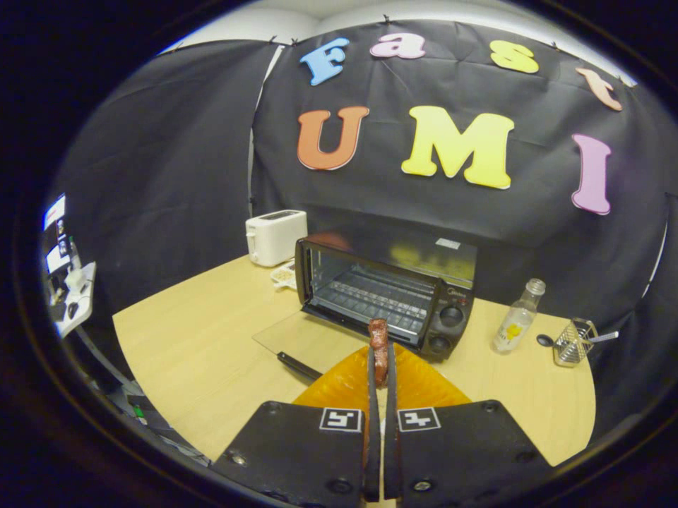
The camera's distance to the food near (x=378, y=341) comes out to 13cm.
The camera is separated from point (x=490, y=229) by 58cm.
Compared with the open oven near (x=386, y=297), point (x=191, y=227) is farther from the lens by 34cm.
